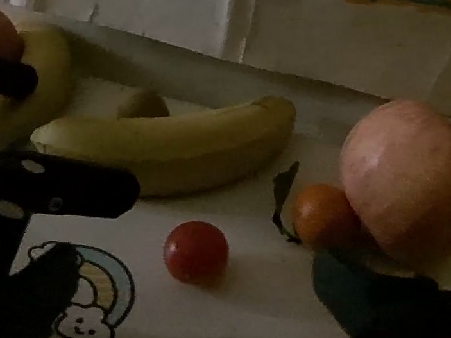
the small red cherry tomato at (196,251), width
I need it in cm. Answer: 2.5 cm.
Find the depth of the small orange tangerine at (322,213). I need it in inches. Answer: 7.1 in.
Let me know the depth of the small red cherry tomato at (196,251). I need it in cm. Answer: 17.2 cm.
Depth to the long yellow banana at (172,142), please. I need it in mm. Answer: 211 mm.
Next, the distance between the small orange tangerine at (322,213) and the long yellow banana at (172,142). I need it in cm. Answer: 7.3 cm.
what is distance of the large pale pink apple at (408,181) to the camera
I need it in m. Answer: 0.158 m.
